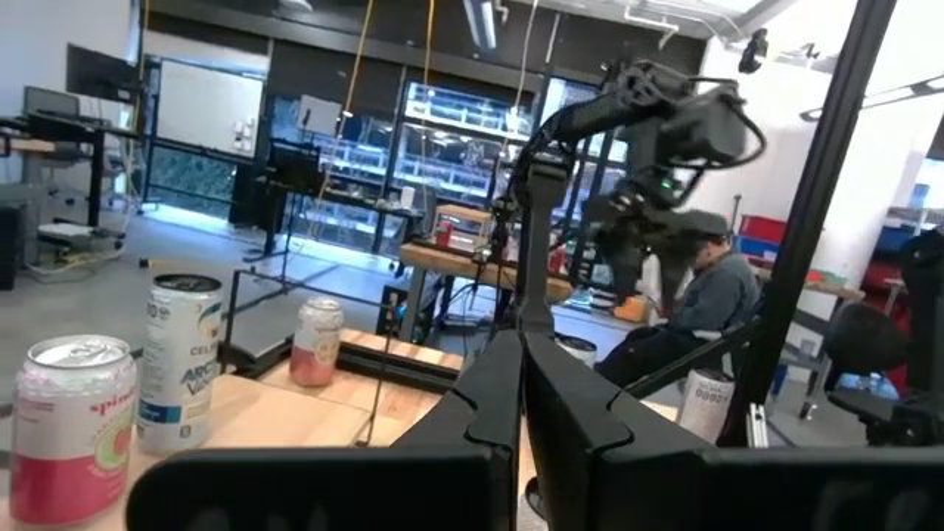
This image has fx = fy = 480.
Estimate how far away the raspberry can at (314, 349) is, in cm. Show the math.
Actual span: about 13.1 cm
Opposite edges: (308, 385), (325, 296)
Span in the image = sqrt((325 - 308)^2 + (385 - 296)^2) = 91 px
Distance = focal length * actual span / span in the image = 480 * 13.1 / 91 = 69.1 cm
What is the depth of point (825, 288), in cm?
339.2
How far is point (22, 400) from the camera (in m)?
0.31
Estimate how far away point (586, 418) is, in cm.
6.6
